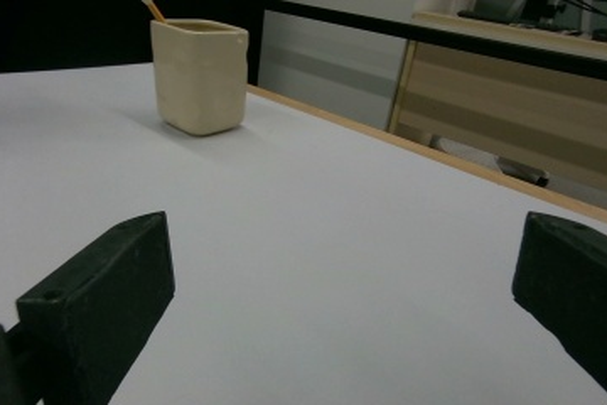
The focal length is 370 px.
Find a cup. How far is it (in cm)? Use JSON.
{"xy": [199, 46], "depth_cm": 34.7}
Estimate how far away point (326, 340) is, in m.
0.191
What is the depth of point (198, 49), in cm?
34.7
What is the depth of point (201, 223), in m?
0.265
